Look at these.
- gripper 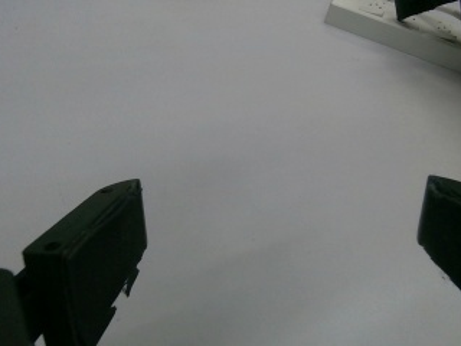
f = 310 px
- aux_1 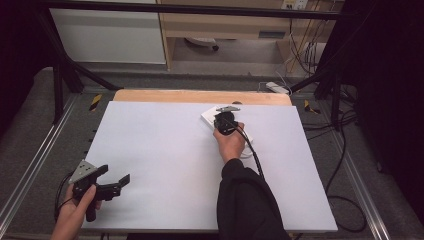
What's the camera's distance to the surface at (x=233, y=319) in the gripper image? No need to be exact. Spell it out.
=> Fourteen centimetres.
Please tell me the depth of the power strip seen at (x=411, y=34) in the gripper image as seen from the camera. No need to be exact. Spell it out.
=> Thirty-five centimetres.
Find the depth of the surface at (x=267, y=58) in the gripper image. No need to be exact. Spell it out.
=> Thirty-one centimetres.
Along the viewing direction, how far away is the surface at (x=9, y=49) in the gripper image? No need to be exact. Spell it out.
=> Twenty-seven centimetres.
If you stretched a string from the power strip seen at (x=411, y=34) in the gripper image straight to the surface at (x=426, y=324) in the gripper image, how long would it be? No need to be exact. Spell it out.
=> Thirty-three centimetres.
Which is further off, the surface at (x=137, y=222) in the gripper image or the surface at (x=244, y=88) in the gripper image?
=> The surface at (x=244, y=88) in the gripper image.
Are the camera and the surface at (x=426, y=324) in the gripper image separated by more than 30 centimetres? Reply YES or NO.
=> NO.
